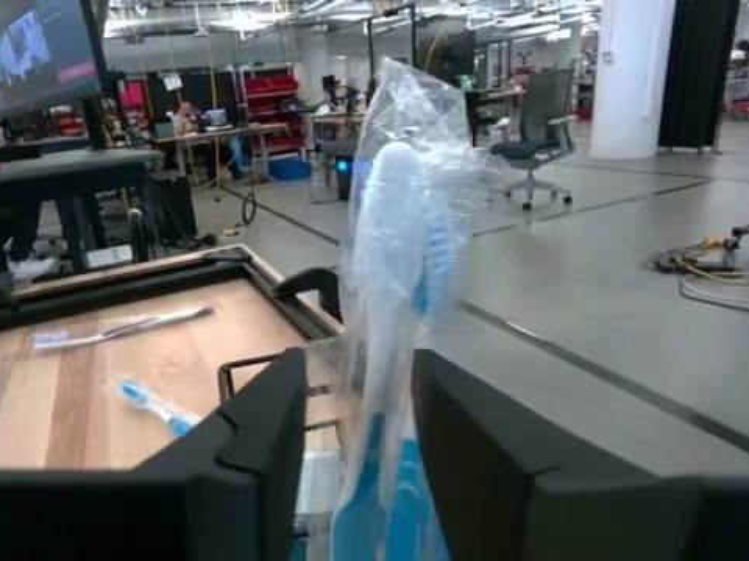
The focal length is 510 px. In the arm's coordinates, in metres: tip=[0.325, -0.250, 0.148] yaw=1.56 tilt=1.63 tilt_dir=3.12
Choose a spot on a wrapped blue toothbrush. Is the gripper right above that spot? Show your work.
Wrapped blue toothbrush: at (392, 234)
Where the gripper would land: (360, 367)
Error right in the image ≈ 0.008 m
Error up in the image ≈ 0.002 m
Image right, in the arm's axes = (cos(yaw), sin(yaw)) = (cos(1.56), sin(1.56)) = (0.011, 1.000)
Image up, in the arm's axes = (-sin(yaw), cos(yaw)) = (-1.000, 0.011)
Move = error right × image right + error up × image up = 0.008 × (0.011, 1.000) + 0.002 × (-1.000, 0.011) = (-0.002, 0.008) m
Goal = tip + move = (0.325, -0.250) + (-0.002, 0.008) = (0.323, -0.242) m
Distance to move = √((-0.002)² + 0.008²) = 0.008 m
Lined up (within 0.02 m)? 0.008 < 0.02, so yes
